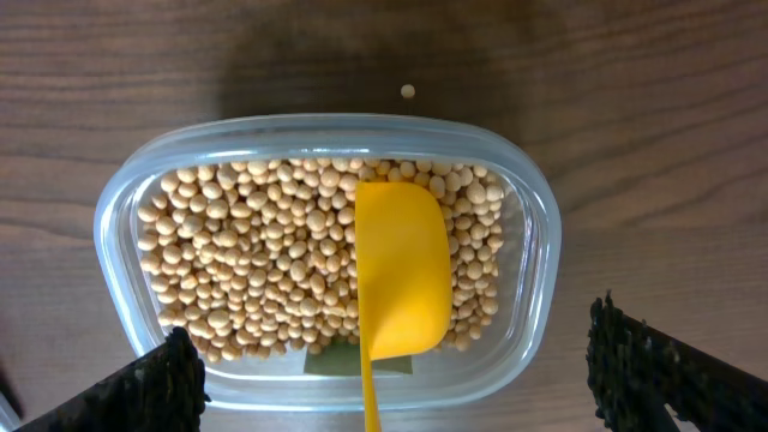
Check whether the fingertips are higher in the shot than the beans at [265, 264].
No.
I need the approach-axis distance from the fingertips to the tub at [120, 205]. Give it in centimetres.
About 4.6 centimetres.
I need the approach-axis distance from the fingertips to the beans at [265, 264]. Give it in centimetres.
About 6.1 centimetres.
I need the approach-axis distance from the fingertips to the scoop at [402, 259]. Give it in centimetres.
About 4.3 centimetres.
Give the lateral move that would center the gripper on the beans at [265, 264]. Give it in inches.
1.8 inches left, roughly.
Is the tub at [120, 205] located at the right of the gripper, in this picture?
No.
